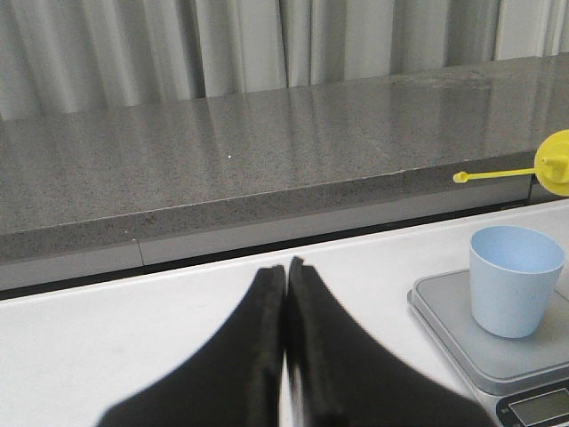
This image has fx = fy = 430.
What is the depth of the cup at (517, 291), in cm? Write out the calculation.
True span ≈ 10.1 cm
Edges: (517, 227), (517, 337)
Apparent span = 337 - 227 = 110 px
Depth = focal length · true span / apparent span = 430 · 10.1 / 110 = 39.5 cm
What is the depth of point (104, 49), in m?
1.042
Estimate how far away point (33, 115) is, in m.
1.072
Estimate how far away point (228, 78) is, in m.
1.152
